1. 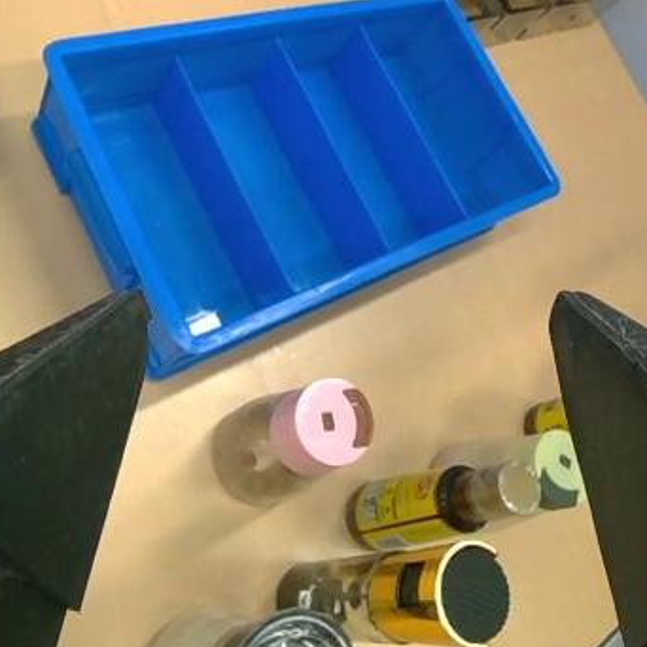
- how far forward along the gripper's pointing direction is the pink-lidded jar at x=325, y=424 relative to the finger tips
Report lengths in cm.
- 8 cm.
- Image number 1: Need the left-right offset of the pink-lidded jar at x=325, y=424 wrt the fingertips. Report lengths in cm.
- Left 2 cm.
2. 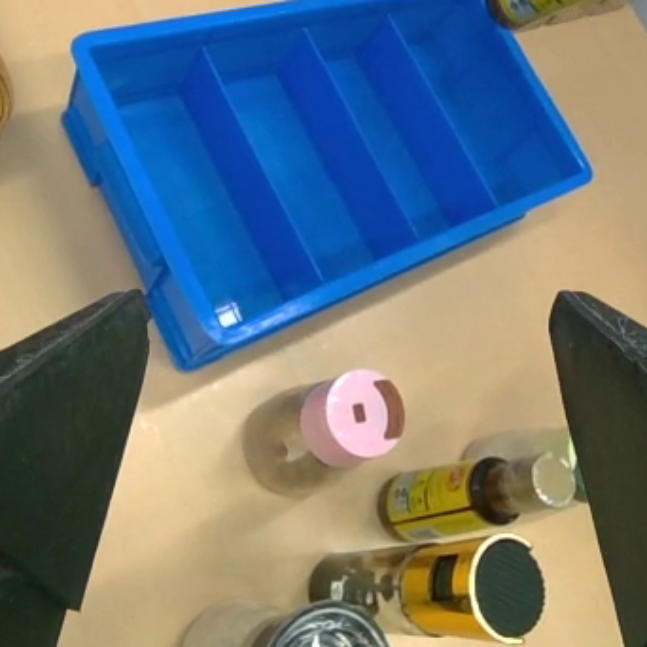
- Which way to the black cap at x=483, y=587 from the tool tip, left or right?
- Right.
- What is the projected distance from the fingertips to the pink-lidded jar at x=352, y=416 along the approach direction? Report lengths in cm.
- 8 cm.
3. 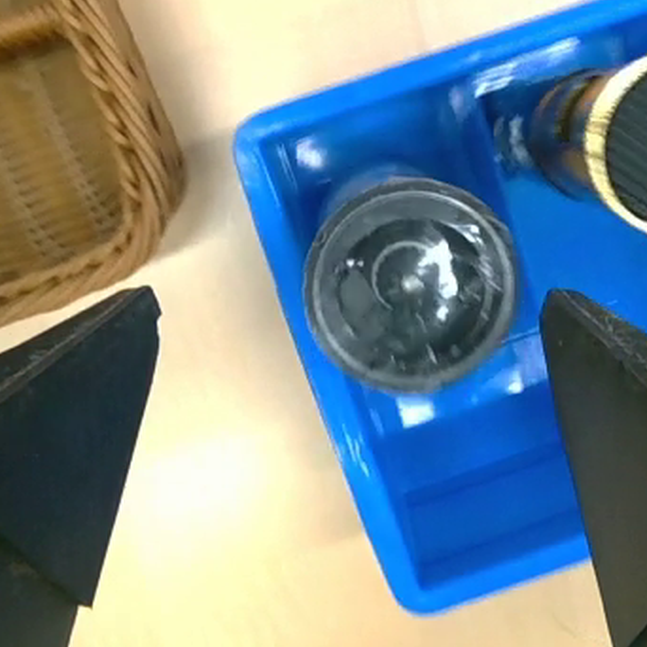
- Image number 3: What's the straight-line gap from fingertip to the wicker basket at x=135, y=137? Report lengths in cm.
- 16 cm.
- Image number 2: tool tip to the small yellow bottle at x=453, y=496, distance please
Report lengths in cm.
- 30 cm.
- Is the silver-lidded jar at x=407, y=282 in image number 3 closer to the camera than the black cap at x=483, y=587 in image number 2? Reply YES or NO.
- YES.
